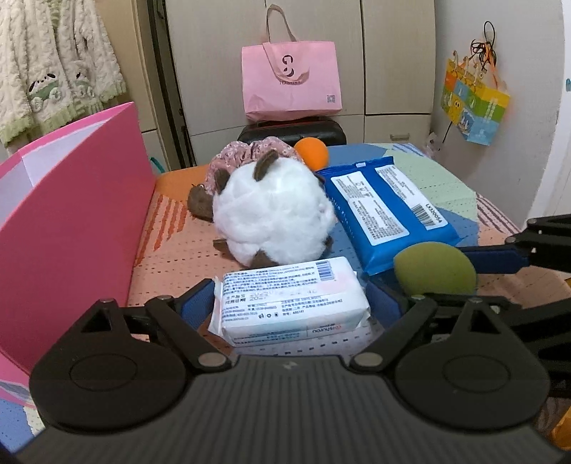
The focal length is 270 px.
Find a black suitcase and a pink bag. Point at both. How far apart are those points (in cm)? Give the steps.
Black suitcase: pixel (324, 129), depth ~ 80.5 cm
Pink bag: pixel (290, 81), depth ~ 76.6 cm
Offset in the image plane ~ 18.8 cm
Depth offset = 80.5 - 76.6 = 3.9 cm
Distance = sqrt(offset in the image plane**2 + depth offset**2) = sqrt(18.8**2 + 3.9**2) = 19.2 cm
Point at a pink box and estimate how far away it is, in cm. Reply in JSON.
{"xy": [76, 192], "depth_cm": 12.0}
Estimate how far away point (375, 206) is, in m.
0.199
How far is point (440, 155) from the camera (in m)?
1.016
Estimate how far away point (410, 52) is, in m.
0.832
